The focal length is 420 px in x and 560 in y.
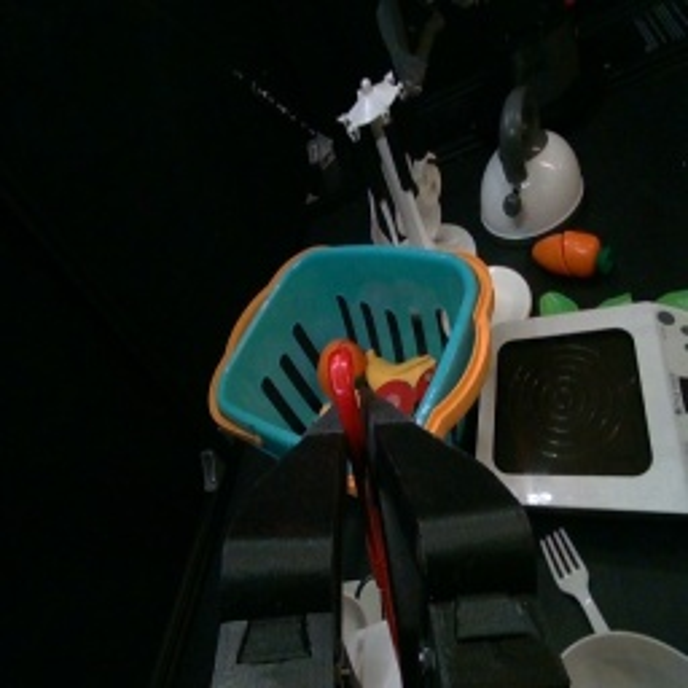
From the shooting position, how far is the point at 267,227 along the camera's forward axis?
73.3 cm

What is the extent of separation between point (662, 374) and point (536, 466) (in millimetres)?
110

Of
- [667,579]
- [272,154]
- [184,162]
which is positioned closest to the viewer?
[667,579]

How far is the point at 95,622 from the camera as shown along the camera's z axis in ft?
1.29

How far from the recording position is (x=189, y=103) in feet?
1.96

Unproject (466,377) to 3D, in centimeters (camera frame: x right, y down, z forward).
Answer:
(8.6, 1.5, 30.0)

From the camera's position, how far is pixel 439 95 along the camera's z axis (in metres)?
0.83

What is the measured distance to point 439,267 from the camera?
1.258ft

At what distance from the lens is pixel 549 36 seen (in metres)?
0.62

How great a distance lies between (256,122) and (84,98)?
0.34m

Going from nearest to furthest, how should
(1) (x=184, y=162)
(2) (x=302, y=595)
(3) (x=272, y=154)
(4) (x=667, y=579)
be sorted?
(2) (x=302, y=595) → (4) (x=667, y=579) → (1) (x=184, y=162) → (3) (x=272, y=154)

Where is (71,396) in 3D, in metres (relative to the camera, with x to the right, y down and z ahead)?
(-0.262, 0.034, 0.399)

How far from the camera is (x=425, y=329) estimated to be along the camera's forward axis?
434 millimetres

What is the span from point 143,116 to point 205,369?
24.9 cm

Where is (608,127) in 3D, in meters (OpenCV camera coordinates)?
(0.358, -0.226, 0.567)

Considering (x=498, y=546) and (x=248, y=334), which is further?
(x=248, y=334)

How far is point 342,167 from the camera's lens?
863 mm

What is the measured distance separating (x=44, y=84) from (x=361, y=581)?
1.579 feet

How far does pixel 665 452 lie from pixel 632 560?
6.5 centimetres

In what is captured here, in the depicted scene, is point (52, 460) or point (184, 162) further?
point (184, 162)

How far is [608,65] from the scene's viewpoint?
629mm

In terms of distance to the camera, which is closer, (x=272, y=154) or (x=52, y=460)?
(x=52, y=460)

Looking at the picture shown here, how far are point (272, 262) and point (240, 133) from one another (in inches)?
6.60
